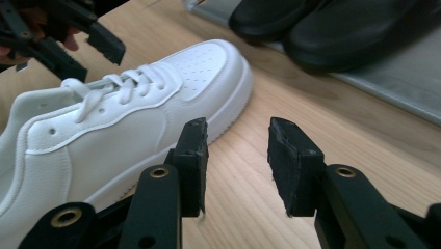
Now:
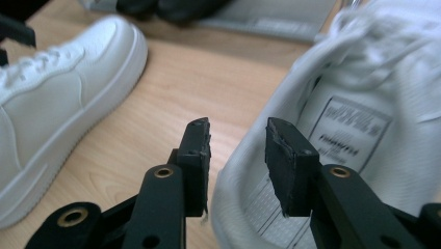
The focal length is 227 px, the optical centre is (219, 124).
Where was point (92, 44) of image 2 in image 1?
[192, 75]
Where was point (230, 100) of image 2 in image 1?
hidden
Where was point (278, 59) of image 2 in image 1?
out of view
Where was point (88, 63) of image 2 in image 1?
[182, 101]
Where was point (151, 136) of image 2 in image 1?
[229, 225]
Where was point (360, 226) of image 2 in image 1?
on the gripper
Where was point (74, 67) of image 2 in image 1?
[163, 104]
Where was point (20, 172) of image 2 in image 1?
hidden
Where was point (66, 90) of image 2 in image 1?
[145, 131]
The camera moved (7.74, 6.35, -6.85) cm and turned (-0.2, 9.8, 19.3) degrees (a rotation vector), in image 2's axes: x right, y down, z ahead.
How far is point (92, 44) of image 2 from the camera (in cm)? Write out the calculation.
Match in image 1: (192, 75)
Lens distortion: small
Corrected for the turn = (192, 75) rotated by (0.2, -9.8, -19.3) degrees = (136, 91)
Shift in y = 91 - 44 = 47 px
Pixels from centre = 91 - 124 = -33 px
Depth = (focal length × move down - pixels from centre × move ahead) / shift = (227 × 6.35 - (-33) × (-6.85)) / 47 = (1441.45 - 226.05) / 47 = 1215.4 / 47 = 25.9 cm
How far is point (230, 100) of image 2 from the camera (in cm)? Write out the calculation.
Match in image 1: hidden, so can't triangulate
Estimated depth ≈ 24.1 cm
